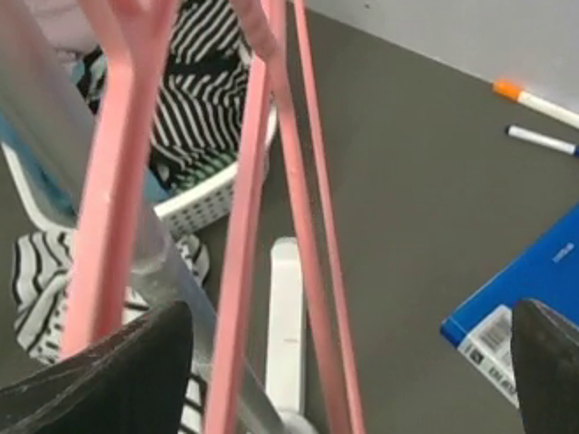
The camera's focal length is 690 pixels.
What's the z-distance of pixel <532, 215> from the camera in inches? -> 24.7 inches
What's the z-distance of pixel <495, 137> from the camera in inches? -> 26.8 inches
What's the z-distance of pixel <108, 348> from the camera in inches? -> 4.5 inches
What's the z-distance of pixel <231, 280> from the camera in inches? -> 6.9 inches
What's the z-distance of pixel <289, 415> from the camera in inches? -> 21.5 inches
